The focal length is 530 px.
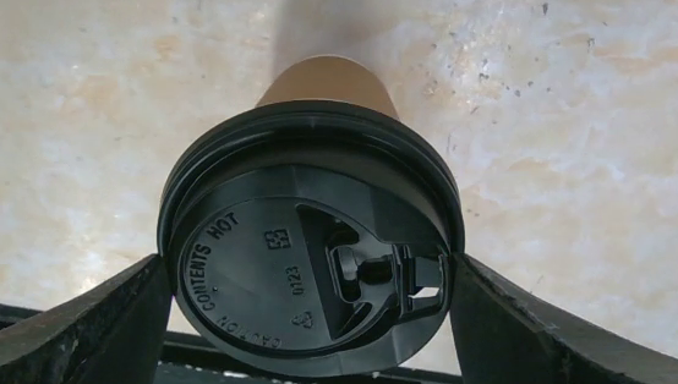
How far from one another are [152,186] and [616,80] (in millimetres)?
256

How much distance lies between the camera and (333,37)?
0.257 m

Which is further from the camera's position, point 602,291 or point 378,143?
point 602,291

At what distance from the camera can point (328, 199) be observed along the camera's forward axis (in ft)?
0.410

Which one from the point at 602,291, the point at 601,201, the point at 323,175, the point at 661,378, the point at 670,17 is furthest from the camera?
the point at 602,291

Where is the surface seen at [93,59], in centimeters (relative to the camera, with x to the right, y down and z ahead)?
(-12.6, -6.8, 26.6)

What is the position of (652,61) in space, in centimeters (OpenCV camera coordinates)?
(15.2, -6.3, 25.9)

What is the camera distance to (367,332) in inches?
5.65

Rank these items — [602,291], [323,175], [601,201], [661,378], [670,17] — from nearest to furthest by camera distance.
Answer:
[661,378], [323,175], [670,17], [601,201], [602,291]

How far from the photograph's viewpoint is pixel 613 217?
30.8cm

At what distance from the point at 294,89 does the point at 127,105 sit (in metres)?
0.116

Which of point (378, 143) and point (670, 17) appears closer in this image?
point (378, 143)

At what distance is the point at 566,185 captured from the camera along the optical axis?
298mm

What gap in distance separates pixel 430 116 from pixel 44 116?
209 mm

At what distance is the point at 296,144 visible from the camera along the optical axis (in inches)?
5.08

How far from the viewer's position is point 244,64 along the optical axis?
0.265 m

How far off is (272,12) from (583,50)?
15.1cm

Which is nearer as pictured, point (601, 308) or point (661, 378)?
point (661, 378)

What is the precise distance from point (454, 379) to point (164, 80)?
0.969 feet

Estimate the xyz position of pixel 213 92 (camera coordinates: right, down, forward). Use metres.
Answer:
(-0.066, -0.052, 0.274)

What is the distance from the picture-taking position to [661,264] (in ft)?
1.072

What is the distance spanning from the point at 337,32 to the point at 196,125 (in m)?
0.091

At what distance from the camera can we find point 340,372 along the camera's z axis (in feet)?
0.497
